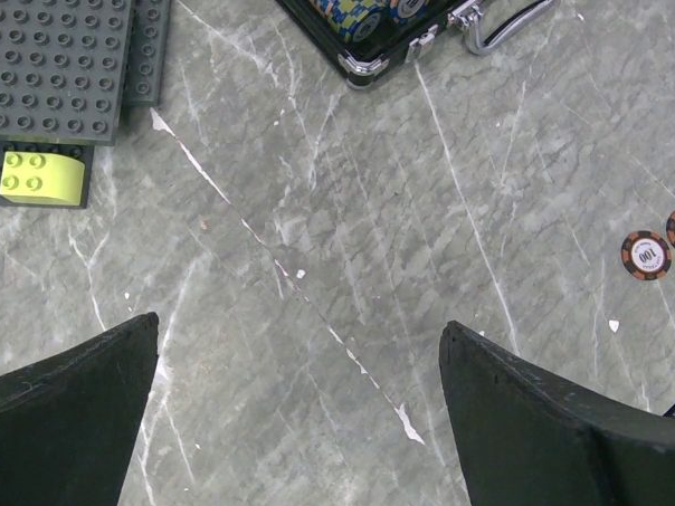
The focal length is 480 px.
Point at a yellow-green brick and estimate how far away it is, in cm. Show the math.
Position in the image: (44, 179)
Edge pixels: (40, 205), (44, 153)
Apparent size = √((44 − 40)² + (205 − 153)²) = 52 px
True size ≈ 3.6 cm
Depth = focal length × true size / apparent size = 480 × 3.6 / 52 = 33.2 cm
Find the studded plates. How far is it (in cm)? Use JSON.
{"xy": [24, 67], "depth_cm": 32.4}
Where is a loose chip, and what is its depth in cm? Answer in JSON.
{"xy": [646, 256], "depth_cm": 37.8}
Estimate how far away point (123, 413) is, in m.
0.12
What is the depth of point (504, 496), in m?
0.10
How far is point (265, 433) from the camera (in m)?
0.34
